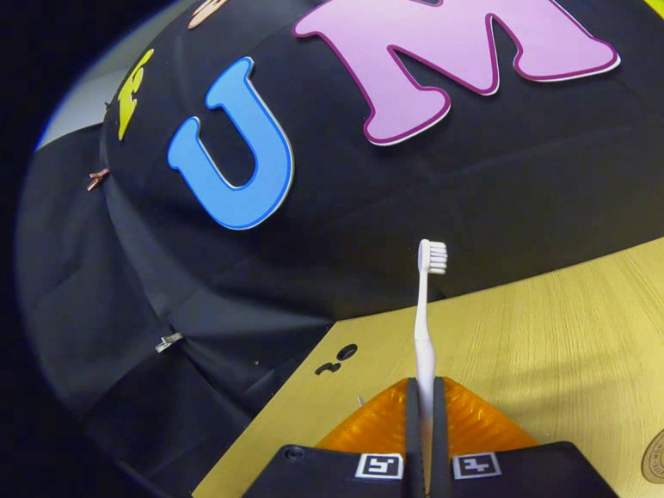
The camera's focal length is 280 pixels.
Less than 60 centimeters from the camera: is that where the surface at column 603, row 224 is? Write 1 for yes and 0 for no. 1
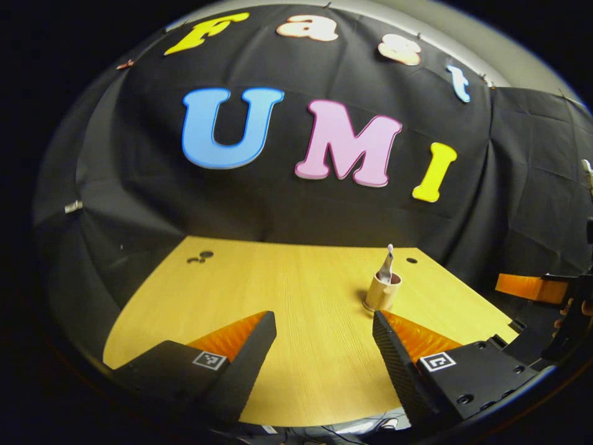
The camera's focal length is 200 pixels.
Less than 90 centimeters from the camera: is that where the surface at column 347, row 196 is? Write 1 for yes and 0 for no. 1
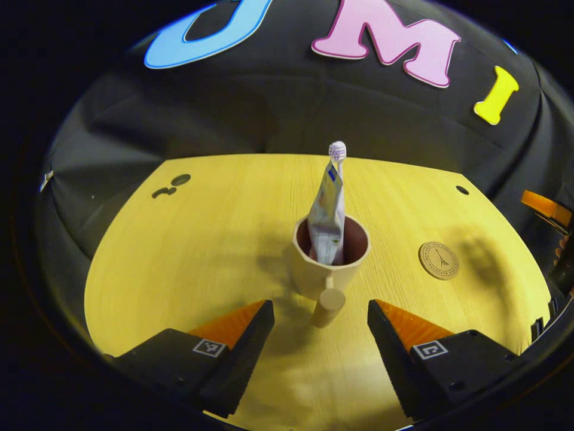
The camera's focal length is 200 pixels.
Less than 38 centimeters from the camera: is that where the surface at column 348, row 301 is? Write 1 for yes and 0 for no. 1
